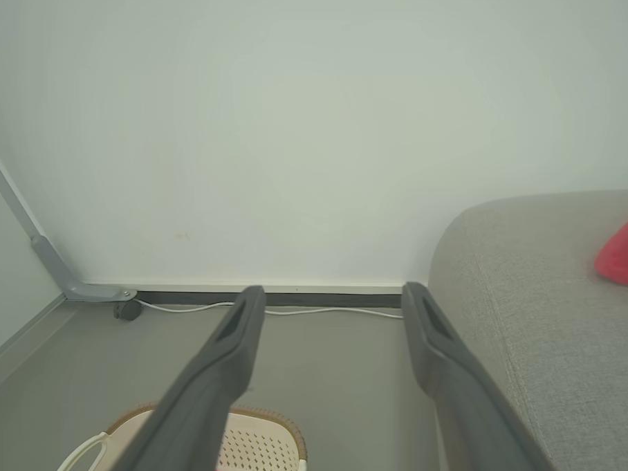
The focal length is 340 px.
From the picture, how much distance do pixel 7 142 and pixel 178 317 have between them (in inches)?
22.05

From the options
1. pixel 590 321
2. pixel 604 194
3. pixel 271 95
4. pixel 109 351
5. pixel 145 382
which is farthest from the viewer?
pixel 109 351

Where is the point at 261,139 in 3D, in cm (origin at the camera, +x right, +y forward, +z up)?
(-10.4, 68.6, 18.8)

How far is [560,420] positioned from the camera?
0.209m

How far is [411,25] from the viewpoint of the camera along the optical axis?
21.30 inches

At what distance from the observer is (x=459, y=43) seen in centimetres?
53.9

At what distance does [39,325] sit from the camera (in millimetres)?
894

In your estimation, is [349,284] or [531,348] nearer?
[531,348]

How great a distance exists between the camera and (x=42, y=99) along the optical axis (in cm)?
72.3

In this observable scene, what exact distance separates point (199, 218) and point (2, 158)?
19.14 inches

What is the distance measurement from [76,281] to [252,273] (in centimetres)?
52.8

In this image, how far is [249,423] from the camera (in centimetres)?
46.8

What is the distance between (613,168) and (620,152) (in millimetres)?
29

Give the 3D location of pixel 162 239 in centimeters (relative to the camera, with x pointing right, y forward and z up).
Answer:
(-38.2, 87.2, -1.1)

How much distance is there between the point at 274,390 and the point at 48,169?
0.726 meters

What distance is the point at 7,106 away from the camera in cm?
74.4

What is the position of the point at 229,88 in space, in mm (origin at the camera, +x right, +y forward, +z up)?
(-155, 647, 267)

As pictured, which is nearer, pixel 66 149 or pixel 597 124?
pixel 597 124

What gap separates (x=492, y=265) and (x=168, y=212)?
0.712m

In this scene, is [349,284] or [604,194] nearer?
[604,194]

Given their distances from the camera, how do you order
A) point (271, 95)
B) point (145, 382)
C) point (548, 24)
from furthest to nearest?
point (145, 382), point (271, 95), point (548, 24)

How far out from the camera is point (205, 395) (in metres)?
0.069

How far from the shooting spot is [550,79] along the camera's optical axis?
1.759 feet
